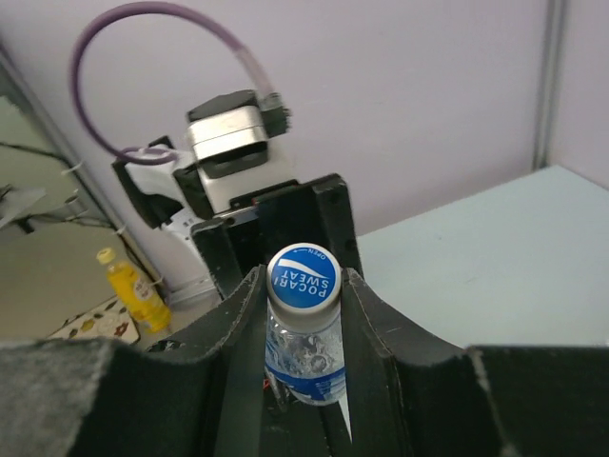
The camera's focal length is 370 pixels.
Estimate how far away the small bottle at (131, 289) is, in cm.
72.8
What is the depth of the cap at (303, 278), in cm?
13.0
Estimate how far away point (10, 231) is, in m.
0.75
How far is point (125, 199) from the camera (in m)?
0.78
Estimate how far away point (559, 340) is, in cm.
57.7
